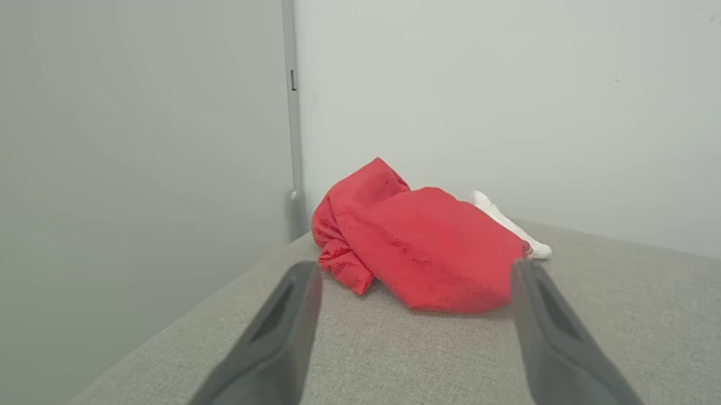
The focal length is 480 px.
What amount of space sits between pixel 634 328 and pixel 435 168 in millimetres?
522

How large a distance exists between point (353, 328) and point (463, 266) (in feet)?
0.313

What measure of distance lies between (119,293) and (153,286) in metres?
0.052

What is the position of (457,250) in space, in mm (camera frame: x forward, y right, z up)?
(374, 78, -38)

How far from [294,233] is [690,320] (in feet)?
2.480

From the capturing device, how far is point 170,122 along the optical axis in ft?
2.254

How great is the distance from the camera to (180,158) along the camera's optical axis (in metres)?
0.710

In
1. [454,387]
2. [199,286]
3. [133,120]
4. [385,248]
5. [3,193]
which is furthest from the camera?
[199,286]

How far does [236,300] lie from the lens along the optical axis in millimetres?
418

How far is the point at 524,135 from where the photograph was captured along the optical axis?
2.386 feet

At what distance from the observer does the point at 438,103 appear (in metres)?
0.786

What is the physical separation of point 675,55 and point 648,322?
438 millimetres

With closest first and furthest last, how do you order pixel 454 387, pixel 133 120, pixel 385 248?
pixel 454 387, pixel 385 248, pixel 133 120

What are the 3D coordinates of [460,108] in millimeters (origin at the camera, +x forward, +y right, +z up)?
(768, 162, 153)

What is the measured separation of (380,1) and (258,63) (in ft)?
0.720

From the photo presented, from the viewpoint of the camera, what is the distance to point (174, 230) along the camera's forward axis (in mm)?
722

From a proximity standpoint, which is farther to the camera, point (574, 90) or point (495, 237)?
point (574, 90)

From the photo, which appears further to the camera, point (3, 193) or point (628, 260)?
point (3, 193)

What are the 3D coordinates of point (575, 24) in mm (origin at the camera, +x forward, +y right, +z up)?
(648, 302, 252)

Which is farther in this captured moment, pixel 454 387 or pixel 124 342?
pixel 124 342

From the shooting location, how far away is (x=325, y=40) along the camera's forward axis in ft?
2.813

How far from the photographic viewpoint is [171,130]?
27.24 inches

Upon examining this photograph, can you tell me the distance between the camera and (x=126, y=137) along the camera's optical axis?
636 mm
